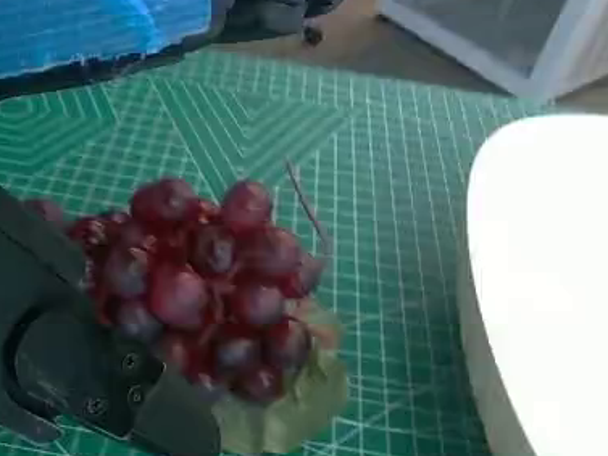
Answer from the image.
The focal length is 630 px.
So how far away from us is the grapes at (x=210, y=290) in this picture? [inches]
It's about 7.7 inches away.
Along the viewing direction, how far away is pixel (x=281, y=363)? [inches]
Close to 8.1 inches.
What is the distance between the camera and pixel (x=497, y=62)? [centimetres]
Close to 199.7 centimetres.
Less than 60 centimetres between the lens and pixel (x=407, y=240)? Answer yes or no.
yes
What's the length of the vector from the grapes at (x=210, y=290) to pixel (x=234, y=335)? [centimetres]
About 1.6 centimetres apart.
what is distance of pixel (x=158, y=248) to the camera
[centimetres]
About 19.8 centimetres.
